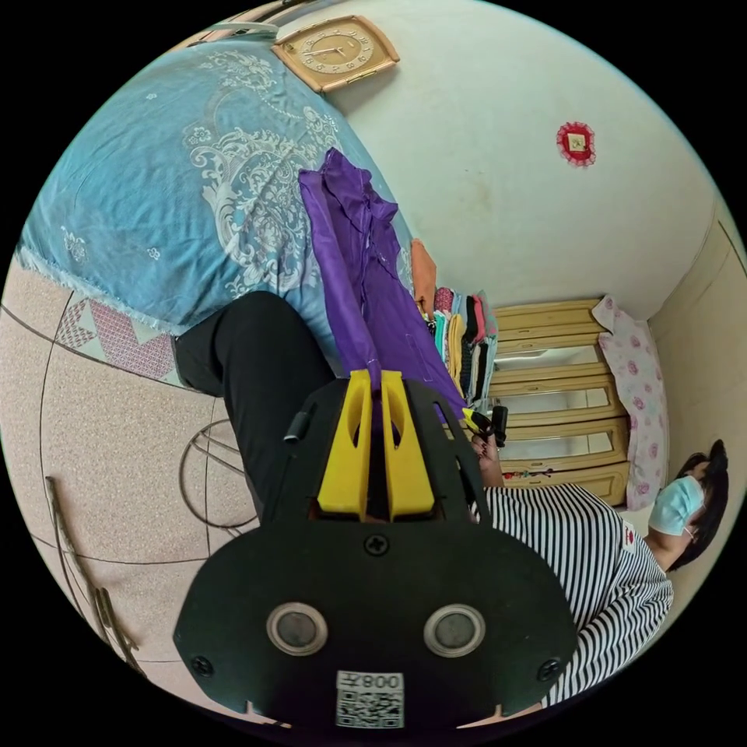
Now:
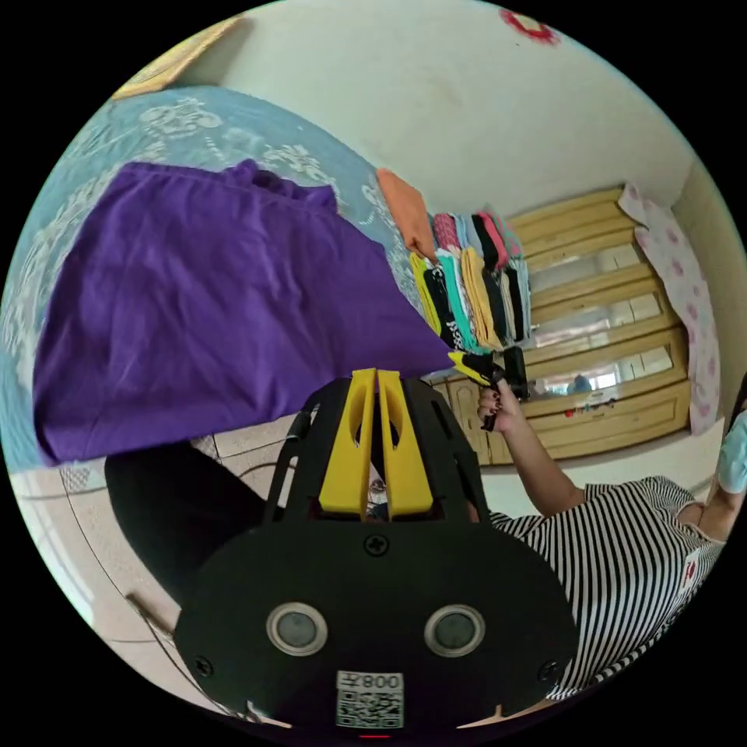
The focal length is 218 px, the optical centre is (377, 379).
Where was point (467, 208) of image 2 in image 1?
[465, 290]
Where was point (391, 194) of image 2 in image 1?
[416, 260]
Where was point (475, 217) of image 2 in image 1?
[469, 298]
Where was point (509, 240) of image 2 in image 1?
[489, 322]
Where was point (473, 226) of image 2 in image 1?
[465, 304]
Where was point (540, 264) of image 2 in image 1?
[508, 349]
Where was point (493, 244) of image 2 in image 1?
[476, 322]
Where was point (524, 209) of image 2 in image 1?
[510, 303]
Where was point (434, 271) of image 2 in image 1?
[429, 323]
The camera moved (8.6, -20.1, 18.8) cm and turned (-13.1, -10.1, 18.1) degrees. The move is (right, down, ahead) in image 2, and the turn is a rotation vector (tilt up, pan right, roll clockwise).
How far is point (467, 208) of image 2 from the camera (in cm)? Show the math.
Same point in image 1: (465, 290)
Lens distortion: too large to triangulate
Depth ≈ 116.3 cm
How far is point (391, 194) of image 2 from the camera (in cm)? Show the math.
Same point in image 1: (416, 260)
Lens distortion: too large to triangulate
Depth ≈ 71.8 cm
